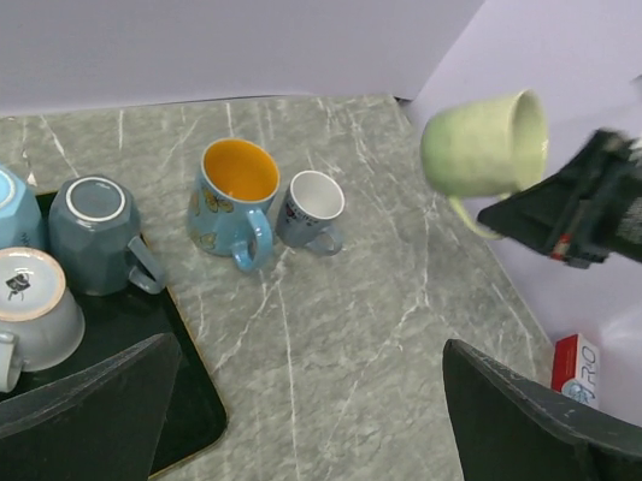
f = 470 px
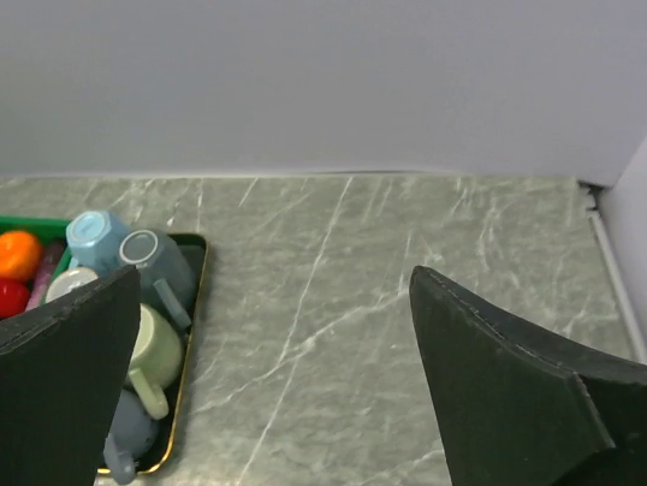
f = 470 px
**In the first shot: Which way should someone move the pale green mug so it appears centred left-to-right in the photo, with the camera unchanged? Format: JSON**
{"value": "left"}

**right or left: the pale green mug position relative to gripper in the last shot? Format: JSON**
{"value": "left"}

